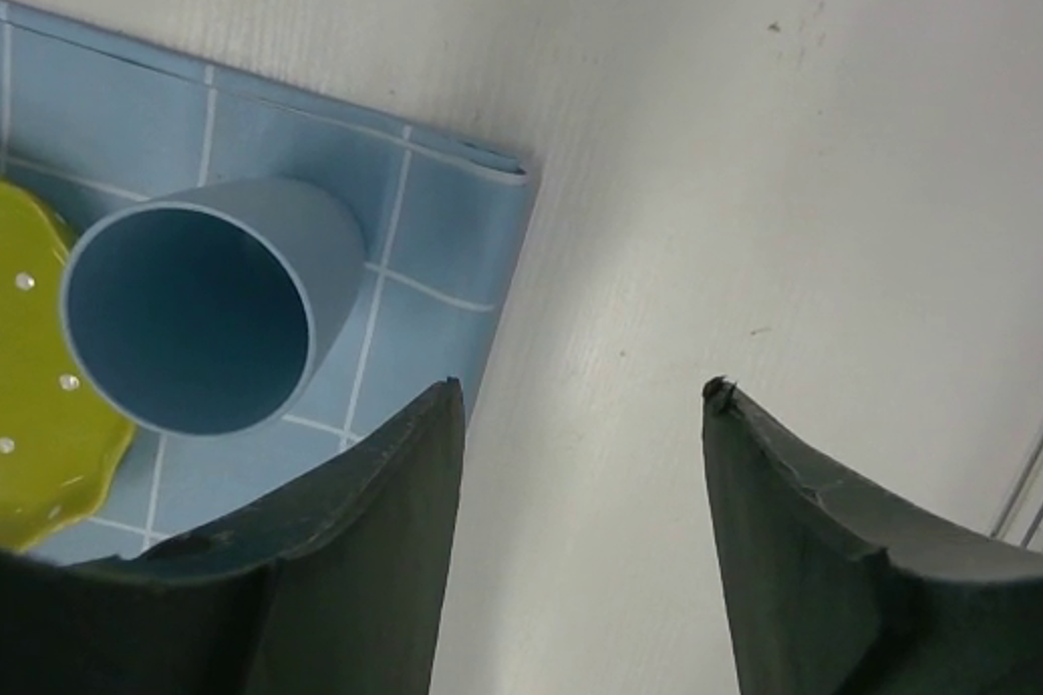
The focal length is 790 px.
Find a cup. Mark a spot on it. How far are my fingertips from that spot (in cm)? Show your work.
Where the fingertips would meet: at (582, 391), depth ≈ 14.9 cm
Cup: at (204, 299), depth ≈ 29.7 cm
Forward = object depth - fingertip depth = 29.7 - 14.9 = 14.8 cm
Right of the fingertips ≈ -14.5 cm
Down from the fingertips ≈ -1.8 cm
Total distance = sqrt(forward^2 + right^2 + down^2) = sqrt(14.8^2 + (-14.5)^2 + (-1.8)^2) = 20.8 cm
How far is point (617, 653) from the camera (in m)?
0.408
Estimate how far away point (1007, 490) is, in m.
0.382
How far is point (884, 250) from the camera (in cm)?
34.0
